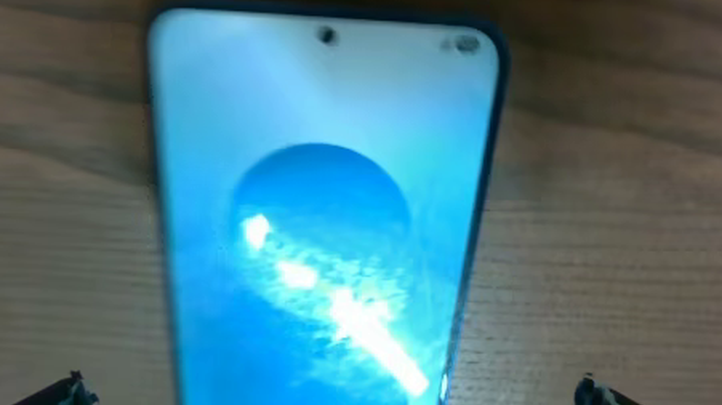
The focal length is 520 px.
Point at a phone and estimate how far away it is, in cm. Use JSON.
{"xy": [327, 106], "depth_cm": 10.7}
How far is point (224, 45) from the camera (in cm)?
10.3
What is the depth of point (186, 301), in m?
0.127
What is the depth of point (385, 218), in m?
0.117
